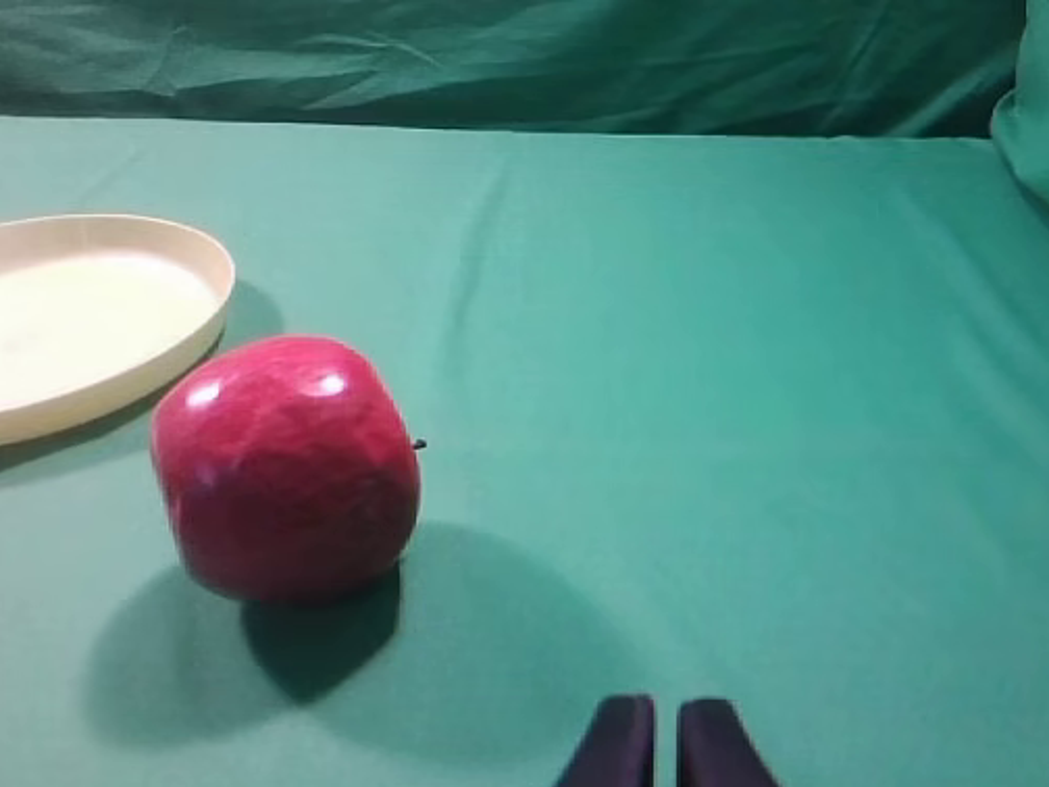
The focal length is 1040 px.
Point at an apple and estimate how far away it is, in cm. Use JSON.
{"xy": [282, 452], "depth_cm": 28.6}
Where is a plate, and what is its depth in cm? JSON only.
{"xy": [111, 302], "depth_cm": 47.8}
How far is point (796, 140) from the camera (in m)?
0.667
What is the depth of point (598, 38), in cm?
67.8
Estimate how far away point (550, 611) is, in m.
0.329
